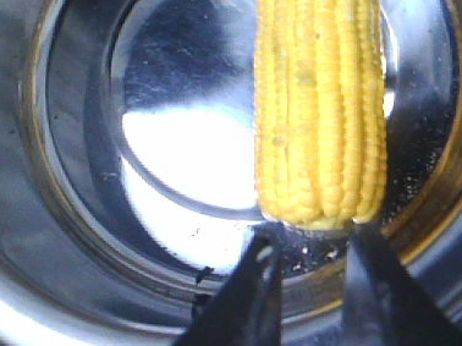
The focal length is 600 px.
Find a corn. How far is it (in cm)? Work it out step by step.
Position in the image: (319, 59)
Endpoints: (258, 33), (379, 32)
Size in the image = sqrt((379 - 258)^2 + (33 - 32)^2) = 121 px
Physical size ≈ 4.4 cm
Distance from the camera = focal length * physical size / size in the image = 600 * 4.4 / 121 = 21.8 cm
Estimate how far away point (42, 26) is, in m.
0.252
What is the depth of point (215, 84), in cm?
26.3
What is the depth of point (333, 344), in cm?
16.1
